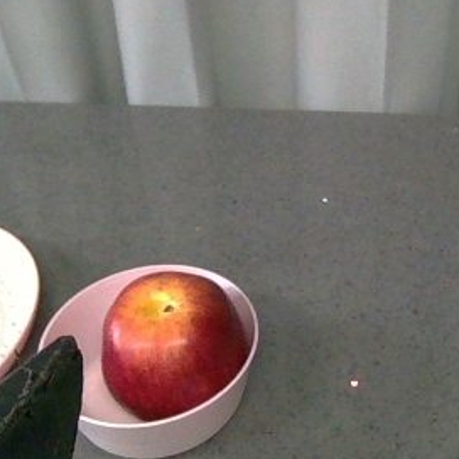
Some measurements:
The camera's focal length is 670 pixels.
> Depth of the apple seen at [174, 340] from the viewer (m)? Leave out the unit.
0.341
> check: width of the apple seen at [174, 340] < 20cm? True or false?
true
